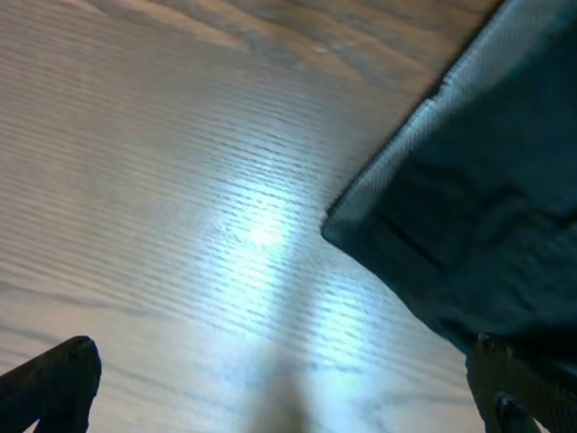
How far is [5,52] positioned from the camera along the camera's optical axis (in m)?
0.21

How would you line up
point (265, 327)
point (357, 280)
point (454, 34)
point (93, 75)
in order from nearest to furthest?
point (454, 34) < point (93, 75) < point (357, 280) < point (265, 327)

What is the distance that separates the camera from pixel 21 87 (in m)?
0.22

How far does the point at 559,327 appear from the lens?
24.0 centimetres

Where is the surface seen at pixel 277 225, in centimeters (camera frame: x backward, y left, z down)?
(-23.4, 0.7, 0.5)

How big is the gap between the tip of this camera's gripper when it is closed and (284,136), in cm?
14.1

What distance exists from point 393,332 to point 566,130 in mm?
151

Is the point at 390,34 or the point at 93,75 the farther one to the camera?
the point at 93,75

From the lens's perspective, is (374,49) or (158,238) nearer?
(374,49)

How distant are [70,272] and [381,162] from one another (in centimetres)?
21.7

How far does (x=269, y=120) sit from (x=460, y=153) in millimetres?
102

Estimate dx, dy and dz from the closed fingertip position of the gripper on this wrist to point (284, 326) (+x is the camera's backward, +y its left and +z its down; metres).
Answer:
(-0.168, 0.001, 0.040)

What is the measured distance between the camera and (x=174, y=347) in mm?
281

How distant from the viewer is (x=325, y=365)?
10.76 inches

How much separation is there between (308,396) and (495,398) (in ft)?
0.74

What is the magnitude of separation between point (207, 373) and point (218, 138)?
17.6 centimetres

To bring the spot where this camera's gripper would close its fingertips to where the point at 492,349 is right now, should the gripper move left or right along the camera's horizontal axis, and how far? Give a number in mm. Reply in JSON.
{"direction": "right", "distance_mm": 48}

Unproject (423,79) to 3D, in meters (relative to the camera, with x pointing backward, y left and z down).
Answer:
(-0.194, -0.067, -0.068)

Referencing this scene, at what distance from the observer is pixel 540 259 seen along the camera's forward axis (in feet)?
0.74

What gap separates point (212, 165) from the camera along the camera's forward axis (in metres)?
0.22

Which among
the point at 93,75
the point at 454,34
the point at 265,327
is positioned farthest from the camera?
the point at 265,327

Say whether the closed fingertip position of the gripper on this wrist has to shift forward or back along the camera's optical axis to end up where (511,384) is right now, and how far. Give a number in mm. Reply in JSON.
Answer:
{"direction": "back", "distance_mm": 17}

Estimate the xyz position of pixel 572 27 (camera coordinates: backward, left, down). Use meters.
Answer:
(-0.178, -0.130, -0.087)

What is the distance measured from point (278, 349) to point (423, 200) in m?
0.14

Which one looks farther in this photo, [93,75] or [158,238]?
[158,238]

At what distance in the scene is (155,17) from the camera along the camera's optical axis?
0.641ft

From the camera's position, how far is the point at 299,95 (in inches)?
8.00
